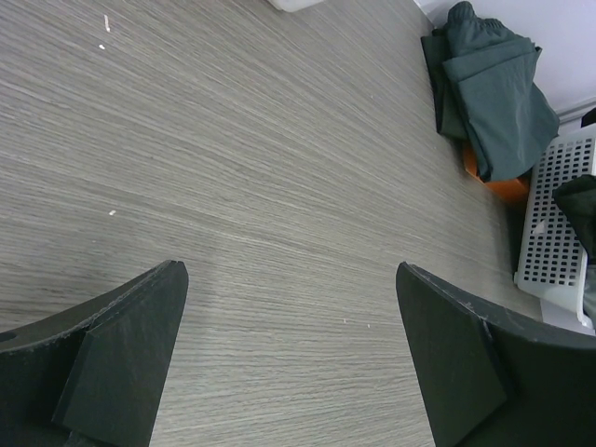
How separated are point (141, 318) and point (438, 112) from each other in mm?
556

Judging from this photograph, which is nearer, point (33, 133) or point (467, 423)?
point (467, 423)

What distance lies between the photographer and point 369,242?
14.36 inches

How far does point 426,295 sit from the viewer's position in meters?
0.117

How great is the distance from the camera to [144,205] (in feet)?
0.701

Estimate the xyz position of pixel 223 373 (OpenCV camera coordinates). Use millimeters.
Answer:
(-47, 92, 227)

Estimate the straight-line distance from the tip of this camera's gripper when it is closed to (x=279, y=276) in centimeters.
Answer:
12.7

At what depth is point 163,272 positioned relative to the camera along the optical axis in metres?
0.130

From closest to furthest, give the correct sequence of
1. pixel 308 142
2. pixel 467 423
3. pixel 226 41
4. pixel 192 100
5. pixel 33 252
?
pixel 467 423 → pixel 33 252 → pixel 192 100 → pixel 226 41 → pixel 308 142

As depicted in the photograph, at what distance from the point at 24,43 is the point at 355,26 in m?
0.358

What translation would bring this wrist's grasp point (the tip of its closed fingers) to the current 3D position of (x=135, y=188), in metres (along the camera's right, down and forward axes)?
(-0.092, -0.040, 0.063)

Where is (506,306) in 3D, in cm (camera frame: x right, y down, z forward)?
(34.2, 13.4, 59.8)

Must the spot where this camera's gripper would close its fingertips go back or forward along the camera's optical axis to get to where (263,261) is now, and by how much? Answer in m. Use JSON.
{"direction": "forward", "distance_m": 0.117}

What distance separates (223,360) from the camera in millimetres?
228

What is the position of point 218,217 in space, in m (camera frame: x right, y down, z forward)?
(-0.054, -0.006, 0.247)

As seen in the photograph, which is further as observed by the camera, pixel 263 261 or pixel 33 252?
pixel 263 261

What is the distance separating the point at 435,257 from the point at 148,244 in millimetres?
358

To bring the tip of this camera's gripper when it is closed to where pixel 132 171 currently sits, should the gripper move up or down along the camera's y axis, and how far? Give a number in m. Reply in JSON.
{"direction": "up", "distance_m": 0.050}

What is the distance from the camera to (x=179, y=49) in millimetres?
254

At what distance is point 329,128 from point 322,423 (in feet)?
0.849

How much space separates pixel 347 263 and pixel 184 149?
17.4 cm

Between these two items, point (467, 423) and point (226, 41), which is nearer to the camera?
point (467, 423)

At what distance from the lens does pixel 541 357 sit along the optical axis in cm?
6.3

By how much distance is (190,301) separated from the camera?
0.221 m

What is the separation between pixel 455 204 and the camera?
1.764 feet

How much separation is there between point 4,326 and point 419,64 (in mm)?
583

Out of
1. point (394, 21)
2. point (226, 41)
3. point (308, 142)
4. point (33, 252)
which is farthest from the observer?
point (394, 21)
